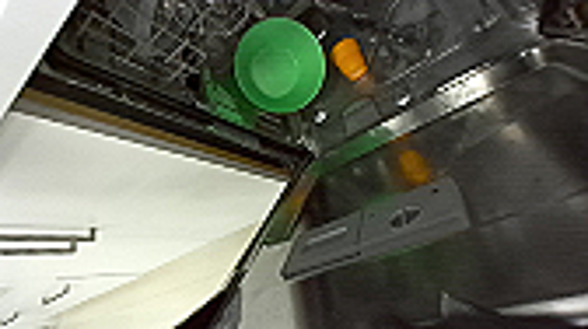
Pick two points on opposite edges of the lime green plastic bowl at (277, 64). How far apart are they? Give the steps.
Physical size ≈ 20.0 cm
Edges: (236, 64), (323, 64)
Apparent size = 323 − 236 = 87 px
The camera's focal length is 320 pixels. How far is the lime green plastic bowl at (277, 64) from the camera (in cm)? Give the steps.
Depth = focal length × physical size ÷ apparent size = 320 × 20.0 ÷ 87 = 73.6 cm
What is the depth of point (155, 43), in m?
0.614
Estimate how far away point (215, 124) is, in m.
0.719
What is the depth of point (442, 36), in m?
0.640
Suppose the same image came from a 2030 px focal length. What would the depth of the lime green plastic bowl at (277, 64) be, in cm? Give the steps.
Depth = focal length × physical size ÷ apparent size = 2030 × 20.0 ÷ 87 = 466.7 cm
